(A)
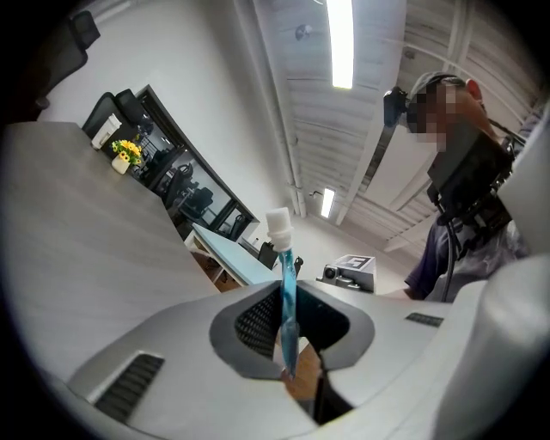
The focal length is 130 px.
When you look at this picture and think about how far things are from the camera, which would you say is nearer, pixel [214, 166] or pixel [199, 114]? pixel [199, 114]
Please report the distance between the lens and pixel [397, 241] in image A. 270 centimeters
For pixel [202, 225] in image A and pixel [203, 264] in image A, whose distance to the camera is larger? pixel [202, 225] in image A
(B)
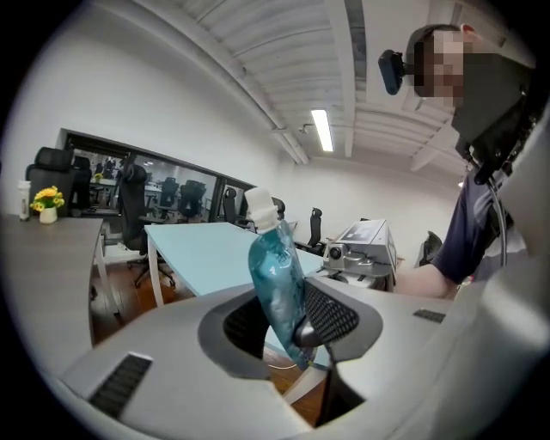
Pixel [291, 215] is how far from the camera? 354 centimeters
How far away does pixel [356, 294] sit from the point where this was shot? 7 centimeters
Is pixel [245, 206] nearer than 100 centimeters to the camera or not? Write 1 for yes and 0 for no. 0
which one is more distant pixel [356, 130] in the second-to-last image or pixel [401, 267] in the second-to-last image pixel [401, 267] in the second-to-last image
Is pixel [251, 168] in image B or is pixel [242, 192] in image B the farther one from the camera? pixel [242, 192] in image B
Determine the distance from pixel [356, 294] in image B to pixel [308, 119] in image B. 307 centimeters
